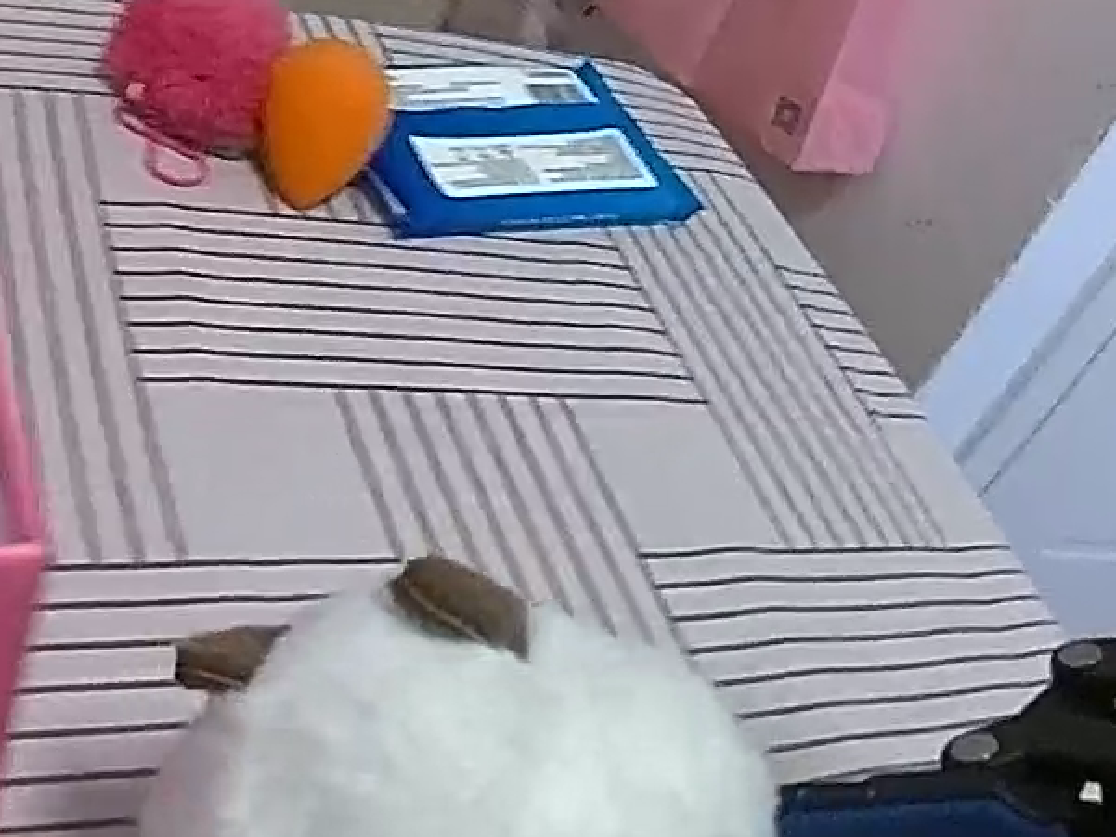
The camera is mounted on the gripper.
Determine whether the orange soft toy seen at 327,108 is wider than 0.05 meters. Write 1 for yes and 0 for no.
0
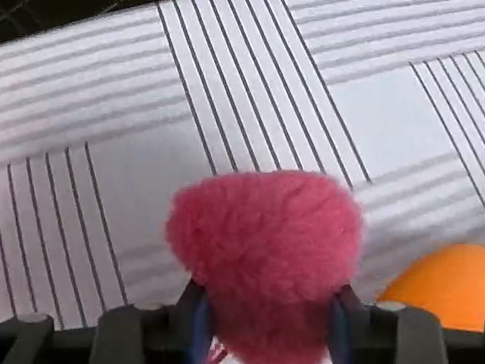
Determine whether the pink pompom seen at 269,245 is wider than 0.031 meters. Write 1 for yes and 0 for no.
1
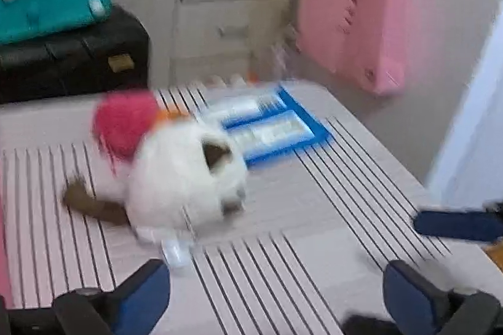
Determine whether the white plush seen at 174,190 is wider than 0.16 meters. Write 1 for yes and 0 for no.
0
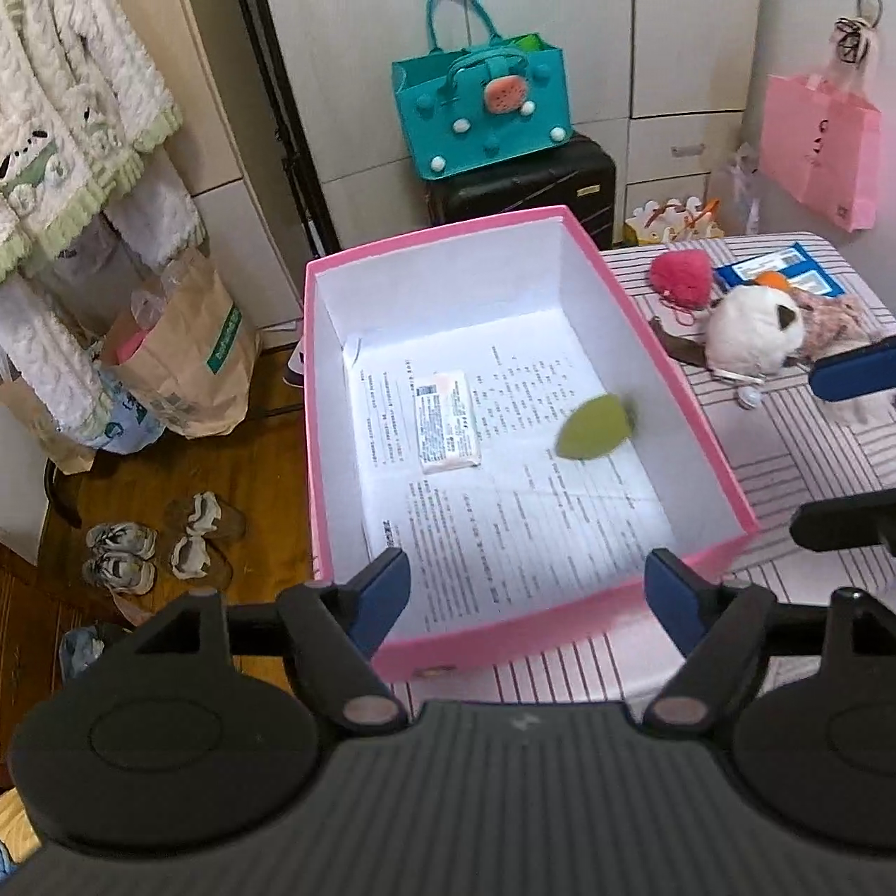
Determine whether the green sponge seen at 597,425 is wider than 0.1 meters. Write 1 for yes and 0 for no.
0
